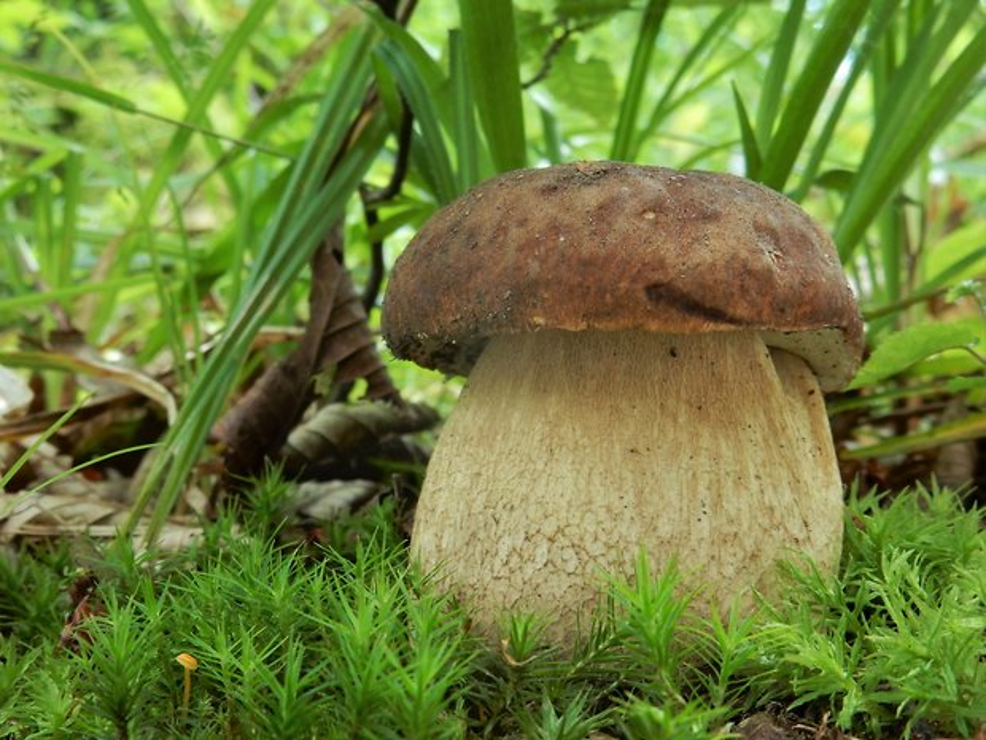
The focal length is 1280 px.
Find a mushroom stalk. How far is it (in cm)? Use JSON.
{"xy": [625, 471], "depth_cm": 26.1}
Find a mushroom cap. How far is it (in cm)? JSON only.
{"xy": [621, 268], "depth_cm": 24.2}
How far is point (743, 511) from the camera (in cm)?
26.3
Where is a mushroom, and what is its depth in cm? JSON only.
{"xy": [625, 387], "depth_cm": 26.7}
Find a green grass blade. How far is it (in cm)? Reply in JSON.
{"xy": [274, 272], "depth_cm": 31.6}
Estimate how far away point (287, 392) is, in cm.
34.6
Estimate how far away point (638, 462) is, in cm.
26.2
